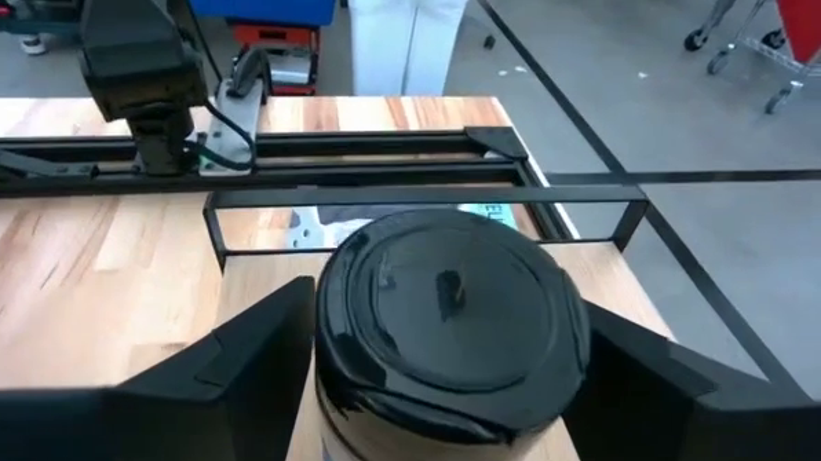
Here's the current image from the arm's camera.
Q: The dark-lidded jar at pixel 444,321 within 2.6 centimeters of the fingers' ends? Return a boolean.
A: false
